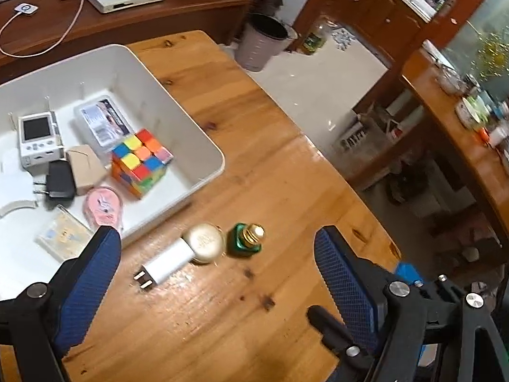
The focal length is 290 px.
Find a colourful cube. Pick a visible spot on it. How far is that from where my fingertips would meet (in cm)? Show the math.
Where the fingertips would meet: at (214, 228), depth ≈ 13.1 cm
Colourful cube: at (141, 159), depth ≈ 32.9 cm
Forward = object depth − fingertip depth = 32.9 − 13.1 = 19.8 cm
Right of the fingertips ≈ -8.5 cm
Down from the fingertips ≈ -2.8 cm
Distance = √(forward² + right² + down²) = √(19.8² + (-8.5)² + (-2.8)²) = 21.7 cm
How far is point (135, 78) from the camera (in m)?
0.39
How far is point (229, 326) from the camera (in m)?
0.31
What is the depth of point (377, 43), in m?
2.61
